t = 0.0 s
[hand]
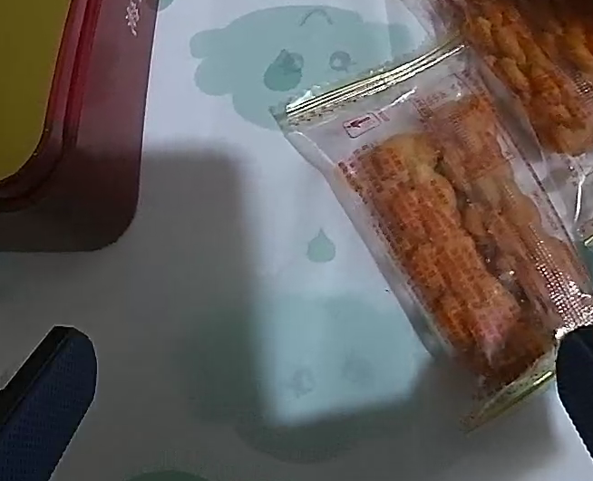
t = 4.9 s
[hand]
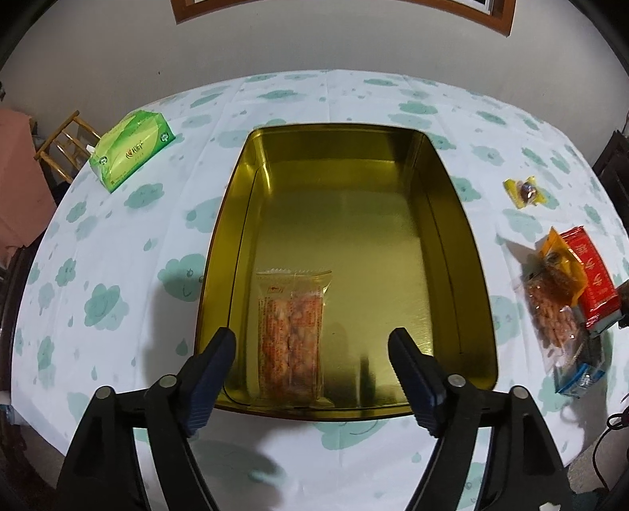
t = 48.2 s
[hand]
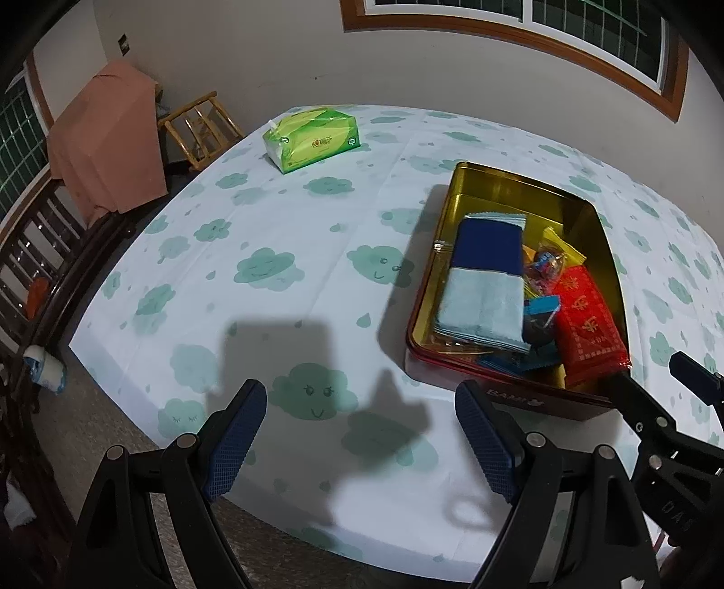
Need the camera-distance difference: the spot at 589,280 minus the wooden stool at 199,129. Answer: Just about -98.7 cm.
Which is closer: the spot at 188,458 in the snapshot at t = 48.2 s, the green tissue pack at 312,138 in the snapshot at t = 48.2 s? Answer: The nearer one is the spot at 188,458 in the snapshot at t = 48.2 s.
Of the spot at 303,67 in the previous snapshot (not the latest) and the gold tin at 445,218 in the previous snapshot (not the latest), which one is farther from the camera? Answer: That would be the spot at 303,67 in the previous snapshot (not the latest).
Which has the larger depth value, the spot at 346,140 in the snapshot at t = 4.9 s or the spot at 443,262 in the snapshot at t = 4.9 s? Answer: The more distant is the spot at 346,140 in the snapshot at t = 4.9 s.
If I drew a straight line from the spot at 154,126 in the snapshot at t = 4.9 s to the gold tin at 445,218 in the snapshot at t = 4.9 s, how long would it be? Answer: Somewhere around 39.0 cm.
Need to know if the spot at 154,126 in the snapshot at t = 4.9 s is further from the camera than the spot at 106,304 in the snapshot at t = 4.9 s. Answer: yep
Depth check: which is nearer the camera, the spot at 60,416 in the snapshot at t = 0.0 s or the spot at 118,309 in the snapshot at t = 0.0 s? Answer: The spot at 60,416 in the snapshot at t = 0.0 s, I think.
